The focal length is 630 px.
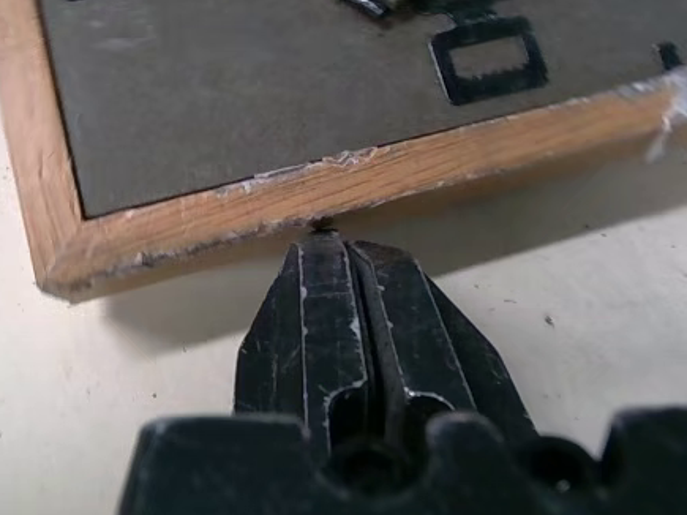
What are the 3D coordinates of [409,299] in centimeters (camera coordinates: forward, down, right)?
(8.5, 0.6, 0.9)

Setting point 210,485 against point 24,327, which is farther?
point 24,327

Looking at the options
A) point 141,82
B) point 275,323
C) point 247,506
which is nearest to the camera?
point 247,506

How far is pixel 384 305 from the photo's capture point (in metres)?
0.082

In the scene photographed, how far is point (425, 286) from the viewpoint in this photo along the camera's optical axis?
0.093 m

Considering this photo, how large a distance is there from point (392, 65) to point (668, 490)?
0.295ft

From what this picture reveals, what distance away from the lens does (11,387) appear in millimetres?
118

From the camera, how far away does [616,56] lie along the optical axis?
0.132m

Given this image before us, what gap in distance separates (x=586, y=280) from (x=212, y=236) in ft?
0.262

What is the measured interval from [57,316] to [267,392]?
0.074 meters

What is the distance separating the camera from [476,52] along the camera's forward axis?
12.6cm

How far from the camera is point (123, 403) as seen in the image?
4.67 inches

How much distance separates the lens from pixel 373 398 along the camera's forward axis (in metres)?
0.071

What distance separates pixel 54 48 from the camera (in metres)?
0.111

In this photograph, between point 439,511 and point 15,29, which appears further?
point 15,29

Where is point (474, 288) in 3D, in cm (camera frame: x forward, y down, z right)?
(13.1, 0.6, 2.7)

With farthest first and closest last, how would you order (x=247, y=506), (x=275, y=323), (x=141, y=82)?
(x=141, y=82), (x=275, y=323), (x=247, y=506)

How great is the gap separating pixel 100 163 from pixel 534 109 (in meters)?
0.084

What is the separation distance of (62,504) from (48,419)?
0.052 ft

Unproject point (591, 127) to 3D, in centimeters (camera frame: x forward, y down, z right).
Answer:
(12.6, -2.6, 4.9)

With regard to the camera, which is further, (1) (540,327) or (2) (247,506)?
(1) (540,327)

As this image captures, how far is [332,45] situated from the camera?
0.121m
